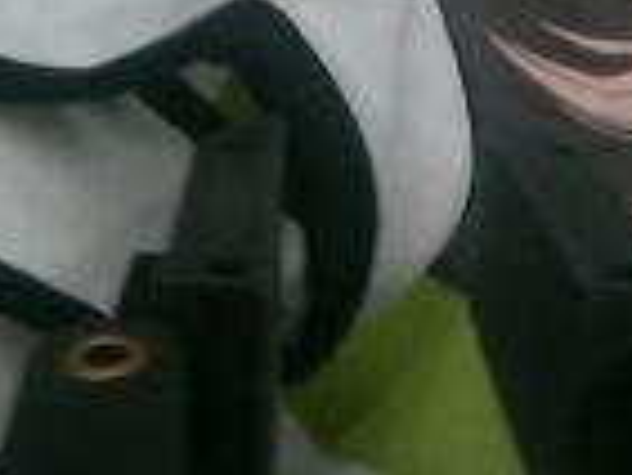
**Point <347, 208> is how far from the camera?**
9.6 centimeters

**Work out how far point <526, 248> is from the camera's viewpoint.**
8.7 centimeters

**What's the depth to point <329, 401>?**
12.4 centimeters

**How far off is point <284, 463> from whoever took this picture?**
11.9 centimeters

